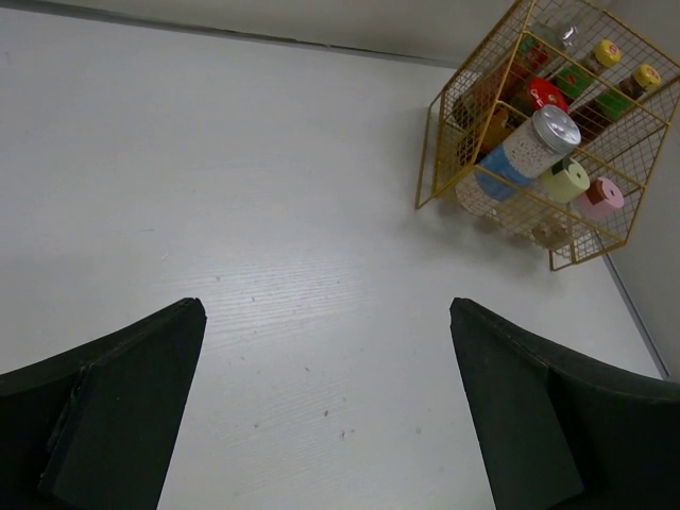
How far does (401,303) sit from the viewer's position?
49.7 cm

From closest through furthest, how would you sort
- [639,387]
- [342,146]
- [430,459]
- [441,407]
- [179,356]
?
[639,387] → [179,356] → [430,459] → [441,407] → [342,146]

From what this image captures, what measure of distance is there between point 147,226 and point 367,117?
0.344 meters

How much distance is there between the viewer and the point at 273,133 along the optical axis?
20.33 inches

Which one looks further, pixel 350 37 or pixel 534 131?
pixel 350 37

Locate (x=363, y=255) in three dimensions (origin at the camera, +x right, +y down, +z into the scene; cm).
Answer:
(2.5, -0.7, 50.2)

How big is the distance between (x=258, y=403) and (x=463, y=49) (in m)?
0.717

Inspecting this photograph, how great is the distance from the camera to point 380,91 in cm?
63.3

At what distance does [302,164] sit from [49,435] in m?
0.471

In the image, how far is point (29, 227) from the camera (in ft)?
1.194

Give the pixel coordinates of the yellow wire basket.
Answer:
(430, 149)

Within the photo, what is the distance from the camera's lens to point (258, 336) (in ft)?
1.350

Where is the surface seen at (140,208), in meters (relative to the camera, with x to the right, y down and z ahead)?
(-0.201, -0.052, 0.412)

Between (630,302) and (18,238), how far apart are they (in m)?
0.851

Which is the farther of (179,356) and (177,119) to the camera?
(177,119)

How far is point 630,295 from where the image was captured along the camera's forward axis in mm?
716

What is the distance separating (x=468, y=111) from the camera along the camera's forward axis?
0.562 m

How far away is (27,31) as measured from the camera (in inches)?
17.08

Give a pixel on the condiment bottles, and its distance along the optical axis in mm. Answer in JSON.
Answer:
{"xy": [528, 149], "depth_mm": 451}
